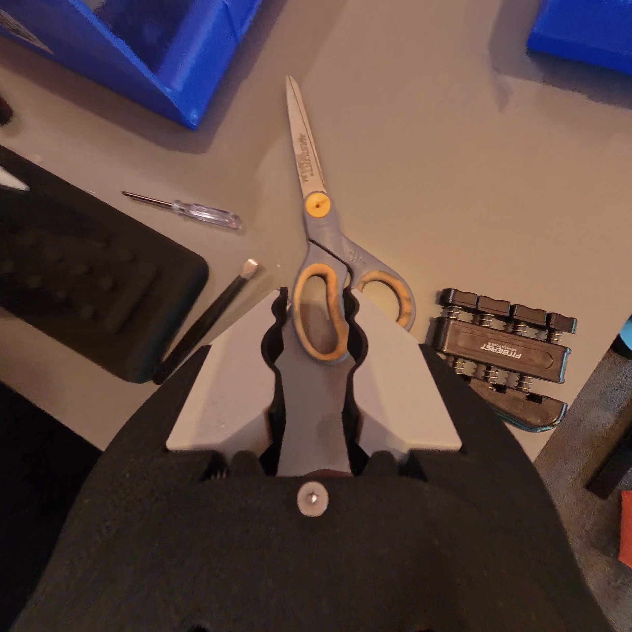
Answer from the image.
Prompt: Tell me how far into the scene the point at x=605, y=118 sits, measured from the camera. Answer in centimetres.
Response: 17.9 centimetres

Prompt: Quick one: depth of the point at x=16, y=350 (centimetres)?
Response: 20.9 centimetres

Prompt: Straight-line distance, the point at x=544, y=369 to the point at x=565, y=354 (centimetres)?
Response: 1.5 centimetres

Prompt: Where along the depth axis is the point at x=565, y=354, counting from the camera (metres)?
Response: 0.164 metres

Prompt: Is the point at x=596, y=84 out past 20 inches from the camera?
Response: no

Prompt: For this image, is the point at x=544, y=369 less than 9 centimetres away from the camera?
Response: no

